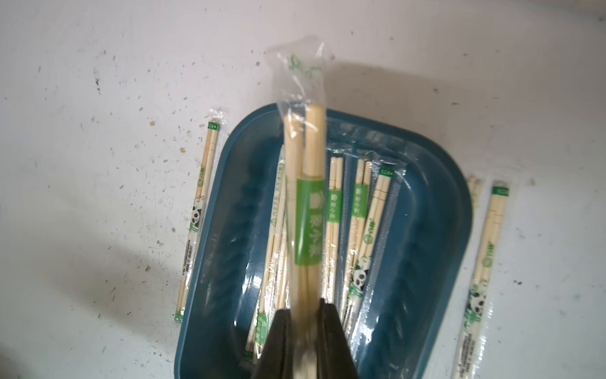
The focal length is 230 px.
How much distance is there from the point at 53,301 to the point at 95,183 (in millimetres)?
149

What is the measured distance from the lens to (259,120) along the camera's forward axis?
6.18 inches

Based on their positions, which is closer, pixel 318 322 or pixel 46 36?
pixel 318 322

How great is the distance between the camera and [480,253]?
0.189 meters

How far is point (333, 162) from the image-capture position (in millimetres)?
197

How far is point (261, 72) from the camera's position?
0.708ft

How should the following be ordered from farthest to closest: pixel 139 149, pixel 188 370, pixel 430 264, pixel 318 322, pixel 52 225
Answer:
pixel 52 225 > pixel 139 149 > pixel 188 370 > pixel 430 264 > pixel 318 322

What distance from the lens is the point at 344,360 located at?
68 millimetres

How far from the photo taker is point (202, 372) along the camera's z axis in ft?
0.644

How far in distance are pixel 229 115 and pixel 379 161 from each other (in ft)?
0.475

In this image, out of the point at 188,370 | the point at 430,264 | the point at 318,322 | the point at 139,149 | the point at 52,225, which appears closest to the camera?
the point at 318,322

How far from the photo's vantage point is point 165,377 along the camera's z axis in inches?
9.82

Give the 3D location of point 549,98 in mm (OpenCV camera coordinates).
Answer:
(188, -64, 178)

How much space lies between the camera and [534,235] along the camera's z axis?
0.183 meters

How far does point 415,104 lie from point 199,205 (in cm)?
21.5

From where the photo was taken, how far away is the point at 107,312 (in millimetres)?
259

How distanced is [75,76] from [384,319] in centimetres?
39.3

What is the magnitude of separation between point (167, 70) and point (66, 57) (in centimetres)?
12.9

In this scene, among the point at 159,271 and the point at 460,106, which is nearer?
the point at 460,106

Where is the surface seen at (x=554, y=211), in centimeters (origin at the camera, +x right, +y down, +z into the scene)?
(19.5, 1.6, 18.0)

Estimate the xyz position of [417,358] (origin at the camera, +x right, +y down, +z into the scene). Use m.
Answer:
(0.074, 0.102, 0.149)

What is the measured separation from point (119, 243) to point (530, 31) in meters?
0.419
